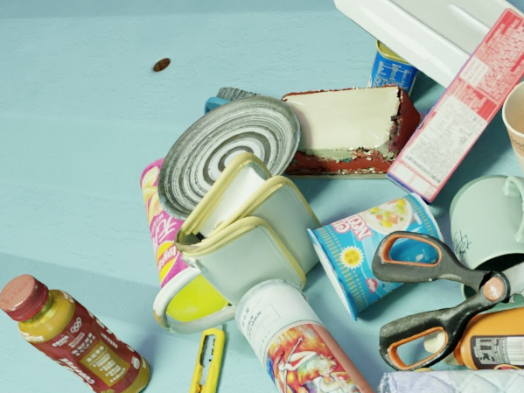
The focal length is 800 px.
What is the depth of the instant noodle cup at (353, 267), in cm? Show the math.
Edge pixels: (325, 273), (436, 220)
Real span across the view ≈ 11.8 cm
Span in pixels = √((436 − 325)² + (273 − 220)²) = 123 px
Depth = focal length × real span / span in pixels = 800 × 11.8 / 123 = 76.7 cm
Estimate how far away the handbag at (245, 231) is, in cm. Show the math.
Edge pixels: (290, 180), (171, 331)
Real span across the view ≈ 18.5 cm
Span in pixels = √((290 − 171)² + (331 − 180)²) = 192 px
Depth = focal length × real span / span in pixels = 800 × 18.5 / 192 = 77.1 cm
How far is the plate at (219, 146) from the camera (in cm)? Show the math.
Edge pixels: (157, 187), (299, 121)
Real span across the view ≈ 17.3 cm
Span in pixels = √((299 − 157)² + (187 − 121)²) = 157 px
Depth = focal length × real span / span in pixels = 800 × 17.3 / 157 = 88.2 cm
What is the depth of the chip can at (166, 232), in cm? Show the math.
Edge pixels: (144, 168), (210, 314)
Real span across the view ≈ 18.0 cm
Span in pixels = √((210 − 144)² + (314 − 168)²) = 160 px
Depth = focal length × real span / span in pixels = 800 × 18.0 / 160 = 90.0 cm
